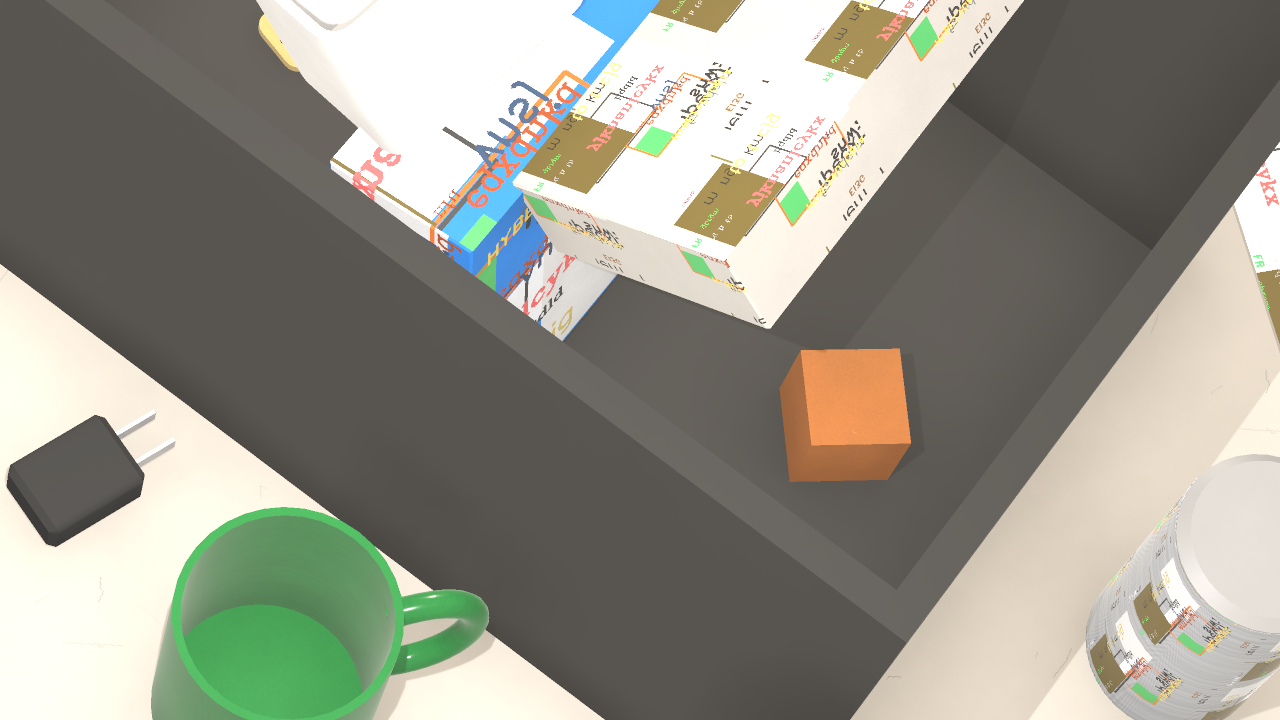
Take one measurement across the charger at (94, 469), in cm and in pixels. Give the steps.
True size ≈ 3.3 cm
Endpoints: (70, 429), (118, 509)
Apparent size = √((118 − 70)² + (509 − 429)²) = 93 px
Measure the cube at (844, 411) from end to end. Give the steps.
True size ≈ 5.0 cm
Endpoints: (843, 349), (847, 480)
Apparent size = √((847 − 843)² + (480 − 349)²) = 131 px
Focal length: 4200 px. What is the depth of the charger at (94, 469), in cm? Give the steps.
Depth = focal length × true size / apparent size = 4200 × 3.3 / 93 = 149.0 cm
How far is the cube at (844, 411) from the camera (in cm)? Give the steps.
Depth = focal length × true size / apparent size = 4200 × 5.0 / 131 = 160.3 cm
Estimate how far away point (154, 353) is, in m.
1.510
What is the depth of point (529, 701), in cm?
150.9
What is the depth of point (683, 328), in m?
1.573
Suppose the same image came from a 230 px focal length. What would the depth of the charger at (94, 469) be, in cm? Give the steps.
Depth = focal length × true size / apparent size = 230 × 3.3 / 93 = 8.2 cm
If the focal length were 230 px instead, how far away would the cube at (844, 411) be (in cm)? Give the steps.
Depth = focal length × true size / apparent size = 230 × 5.0 / 131 = 8.8 cm
